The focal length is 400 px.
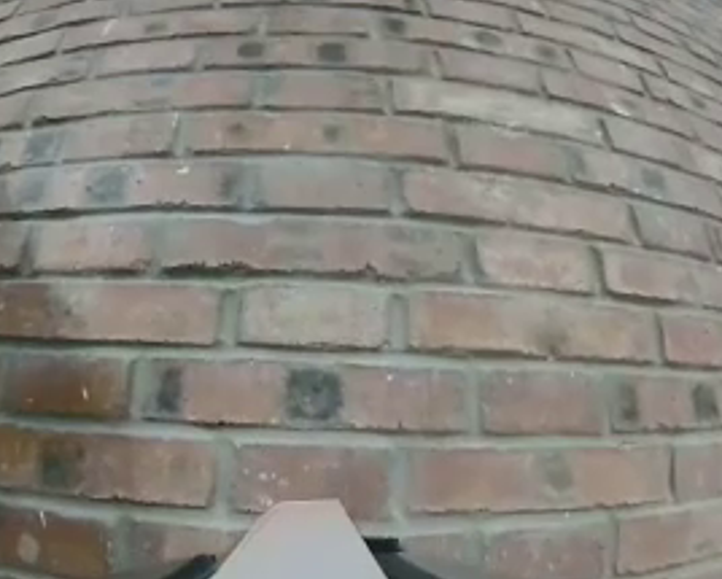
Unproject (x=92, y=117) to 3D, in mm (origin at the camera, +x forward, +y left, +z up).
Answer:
(341, 253, 181)

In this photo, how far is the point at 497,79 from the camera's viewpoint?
43.3 cm

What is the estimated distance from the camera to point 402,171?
1.177 feet

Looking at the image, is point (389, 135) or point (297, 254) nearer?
point (297, 254)

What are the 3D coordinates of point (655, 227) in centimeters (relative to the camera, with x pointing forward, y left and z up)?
(39.2, -30.4, 7.2)

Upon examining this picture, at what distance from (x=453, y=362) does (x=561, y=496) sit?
131 millimetres

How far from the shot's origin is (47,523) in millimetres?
200

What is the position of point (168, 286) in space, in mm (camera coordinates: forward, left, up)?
(285, 143, 5)

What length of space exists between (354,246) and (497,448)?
0.606 ft

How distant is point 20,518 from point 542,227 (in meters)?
0.484

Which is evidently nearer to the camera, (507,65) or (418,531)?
(418,531)

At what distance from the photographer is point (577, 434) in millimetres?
292

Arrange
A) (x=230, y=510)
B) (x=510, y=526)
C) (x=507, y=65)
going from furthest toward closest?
(x=507, y=65) > (x=510, y=526) > (x=230, y=510)

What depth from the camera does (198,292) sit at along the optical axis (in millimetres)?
287

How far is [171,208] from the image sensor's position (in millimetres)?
312

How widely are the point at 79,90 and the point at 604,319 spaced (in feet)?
1.804

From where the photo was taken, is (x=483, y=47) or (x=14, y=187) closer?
(x=14, y=187)

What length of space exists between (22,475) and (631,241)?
0.561m

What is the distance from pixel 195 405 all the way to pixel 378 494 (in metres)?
0.140

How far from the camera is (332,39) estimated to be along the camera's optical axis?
0.422 meters

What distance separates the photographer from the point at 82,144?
327 millimetres

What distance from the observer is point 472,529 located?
25.2 cm

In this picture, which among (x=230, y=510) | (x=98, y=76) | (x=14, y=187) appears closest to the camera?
(x=230, y=510)
